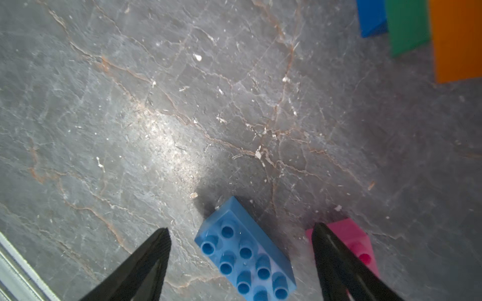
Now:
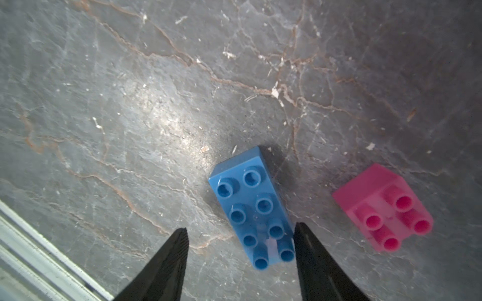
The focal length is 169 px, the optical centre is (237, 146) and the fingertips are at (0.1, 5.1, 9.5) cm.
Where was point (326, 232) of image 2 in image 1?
[299, 282]
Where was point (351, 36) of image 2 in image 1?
[321, 118]
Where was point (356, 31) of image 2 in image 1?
[325, 115]
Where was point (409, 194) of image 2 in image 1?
[370, 252]
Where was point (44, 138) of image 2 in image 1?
[47, 170]
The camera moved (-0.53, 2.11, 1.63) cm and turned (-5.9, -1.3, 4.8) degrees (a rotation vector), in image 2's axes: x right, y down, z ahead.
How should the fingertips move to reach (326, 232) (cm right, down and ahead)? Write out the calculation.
In image 1: (299, 282)
Lens distortion: small, but non-square pixels can throw off triangulation
Depth ≈ 11.7 cm
Right of the camera ≈ 6.2 cm
Down from the camera ≈ 5.6 cm
From the fingertips = (right, down, depth) − fingertips = (6.2, 5.6, 11.7) − (0.1, 5.1, 9.5) = (6.1, 0.5, 2.2) cm
If I closed now, would that point be between the fingertips? no
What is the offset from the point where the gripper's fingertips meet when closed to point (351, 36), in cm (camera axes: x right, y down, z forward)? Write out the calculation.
In image 1: (321, 118)
Lens distortion: small, but non-square pixels can throw off triangulation
Depth ≈ 8.8 cm
Right of the camera ≈ 6.0 cm
Down from the camera ≈ -5.3 cm
From the fingertips = (right, down, depth) − fingertips = (6.0, -5.3, 8.8) − (0.1, 5.1, 9.5) = (5.9, -10.4, -0.7) cm
If I closed now, would that point be between the fingertips? no
